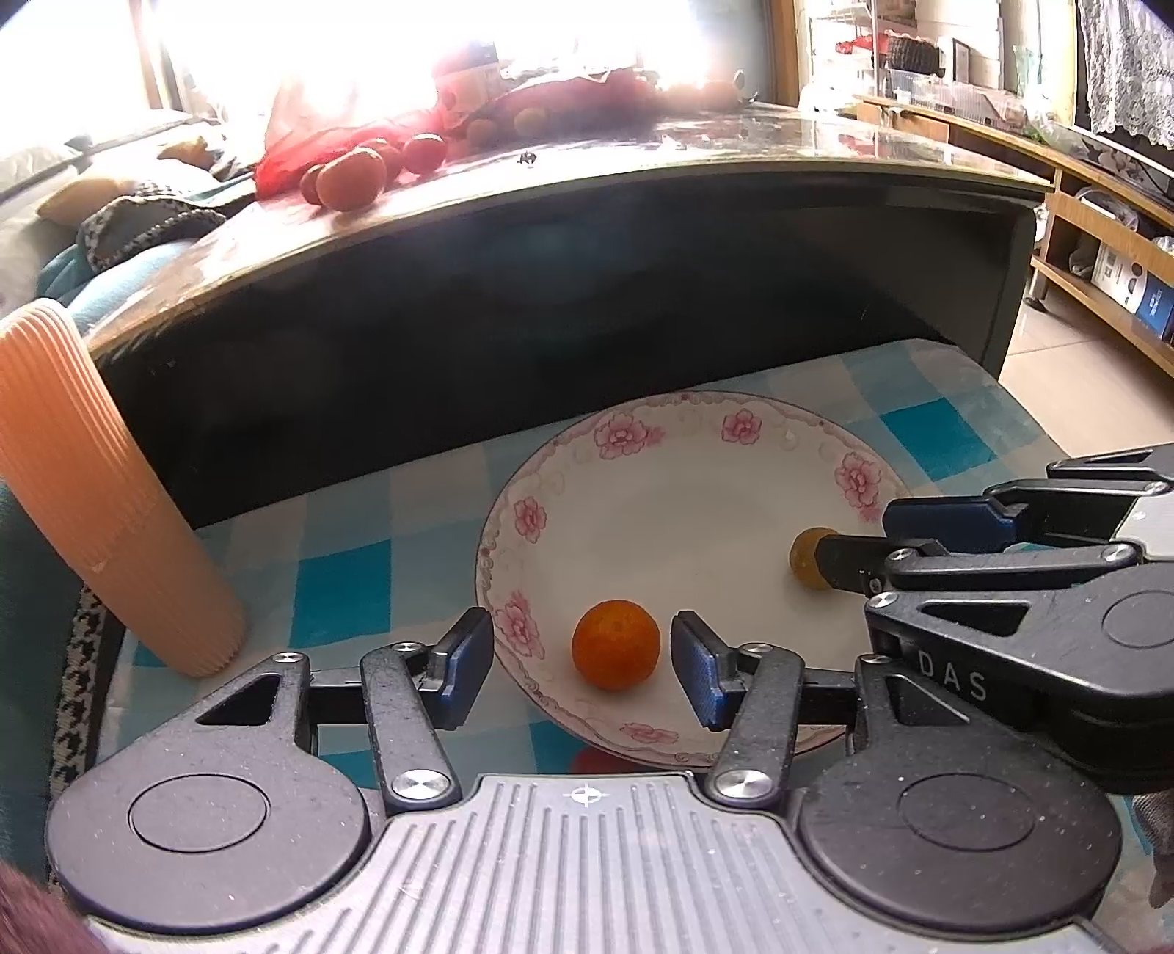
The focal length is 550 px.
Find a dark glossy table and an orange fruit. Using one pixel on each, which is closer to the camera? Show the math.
Dark glossy table: at (588, 221), depth ≈ 22.1 cm
Orange fruit: at (615, 644), depth ≈ 18.3 cm
Comparison: 18.3 < 22.1
Closer to the camera: orange fruit
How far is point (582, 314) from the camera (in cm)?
25.9
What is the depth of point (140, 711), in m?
0.198
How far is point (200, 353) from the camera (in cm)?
21.6
